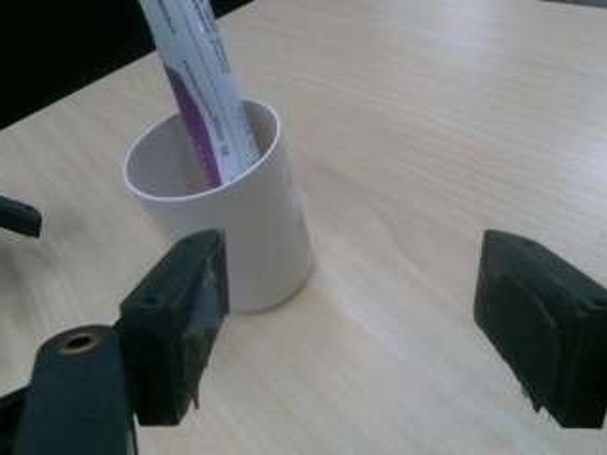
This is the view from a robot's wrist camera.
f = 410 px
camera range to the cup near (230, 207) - 17.4 centimetres
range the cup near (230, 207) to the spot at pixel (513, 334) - 12.1 centimetres
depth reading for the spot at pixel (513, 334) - 8.2 centimetres
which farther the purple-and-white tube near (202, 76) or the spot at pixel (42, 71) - the spot at pixel (42, 71)
